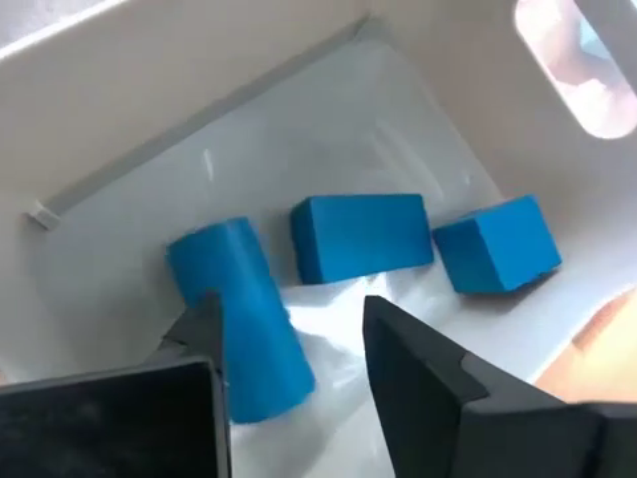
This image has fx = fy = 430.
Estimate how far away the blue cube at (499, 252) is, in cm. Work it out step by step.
Actual size ≈ 3.1 cm
Opposite edges: (482, 210), (514, 290)
Apparent size = √((514 - 482)² + (290 - 210)²) = 86 px
Depth = focal length × actual size / apparent size = 430 × 3.1 / 86 = 15.5 cm
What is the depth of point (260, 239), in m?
0.16
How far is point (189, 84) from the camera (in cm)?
13.3
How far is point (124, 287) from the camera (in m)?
0.15
